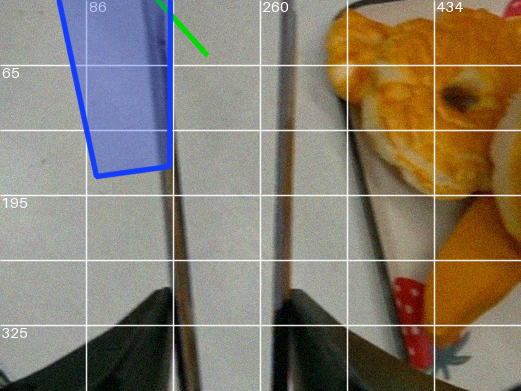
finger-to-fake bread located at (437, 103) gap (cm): 25
